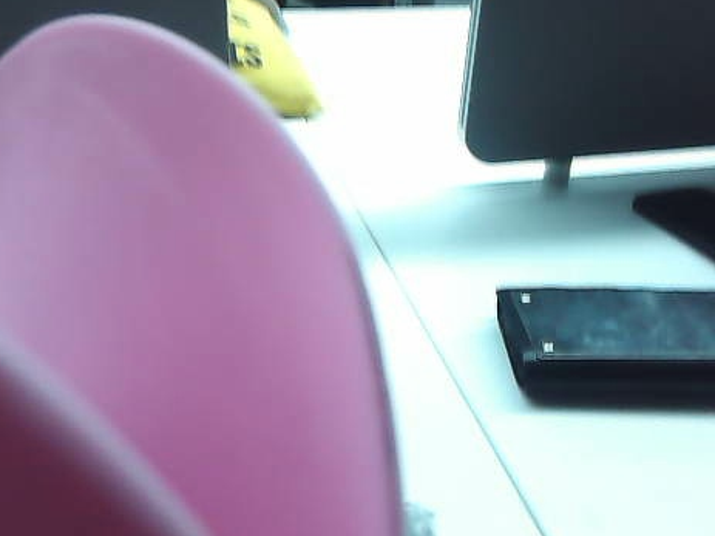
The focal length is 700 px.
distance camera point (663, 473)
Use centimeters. 35.8 cm
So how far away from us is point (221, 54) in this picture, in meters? 0.511 m
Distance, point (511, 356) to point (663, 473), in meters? 0.097 m
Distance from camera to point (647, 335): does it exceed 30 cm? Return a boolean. true
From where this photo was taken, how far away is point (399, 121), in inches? 30.6 in
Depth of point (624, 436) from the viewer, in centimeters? 37.9 cm
